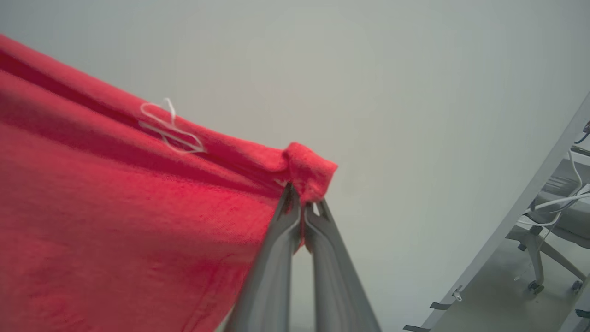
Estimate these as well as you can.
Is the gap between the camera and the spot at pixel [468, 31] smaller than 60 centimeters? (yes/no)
yes
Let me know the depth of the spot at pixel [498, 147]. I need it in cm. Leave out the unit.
35.9
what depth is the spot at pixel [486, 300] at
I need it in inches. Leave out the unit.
40.8
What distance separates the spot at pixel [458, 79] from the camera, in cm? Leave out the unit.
32.7
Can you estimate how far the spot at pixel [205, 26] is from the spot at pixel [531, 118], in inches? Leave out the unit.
20.4
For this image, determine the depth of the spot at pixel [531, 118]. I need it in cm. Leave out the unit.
33.6
